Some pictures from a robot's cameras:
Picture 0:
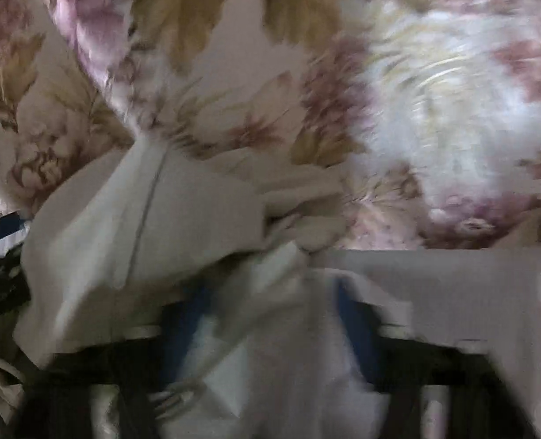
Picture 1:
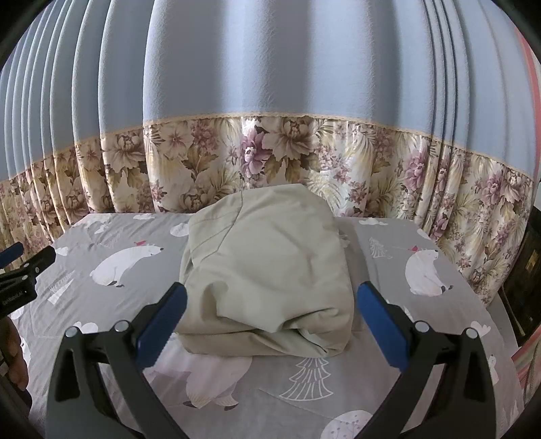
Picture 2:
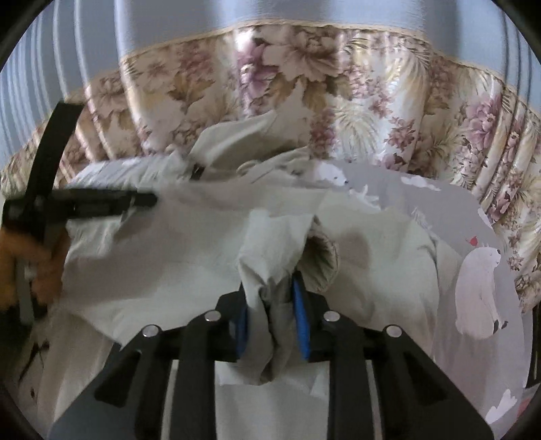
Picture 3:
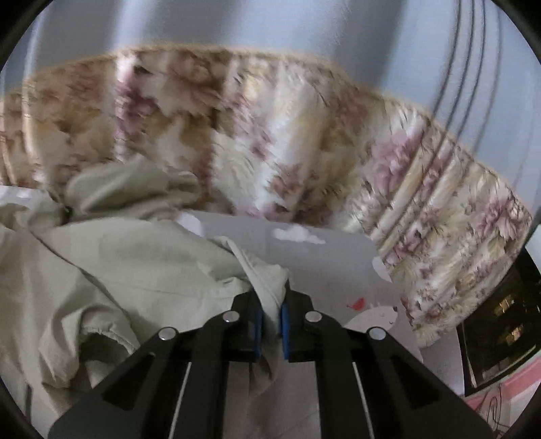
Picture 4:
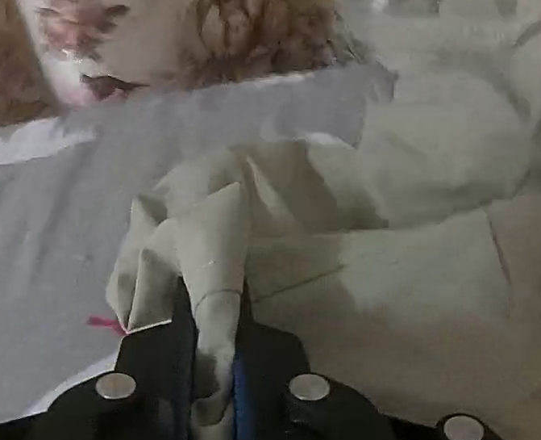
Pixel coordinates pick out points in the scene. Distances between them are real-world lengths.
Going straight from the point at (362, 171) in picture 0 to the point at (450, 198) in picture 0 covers 102 mm.
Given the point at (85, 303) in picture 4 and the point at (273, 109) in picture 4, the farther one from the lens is the point at (273, 109) in picture 4.
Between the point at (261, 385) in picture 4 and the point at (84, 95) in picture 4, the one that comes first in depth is the point at (261, 385) in picture 4.
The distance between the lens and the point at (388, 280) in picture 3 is 267 mm.
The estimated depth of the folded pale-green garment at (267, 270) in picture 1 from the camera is 219 mm.
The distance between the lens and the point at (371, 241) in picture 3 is 330 mm.
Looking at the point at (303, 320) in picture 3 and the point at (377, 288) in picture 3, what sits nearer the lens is the point at (303, 320) in picture 3.
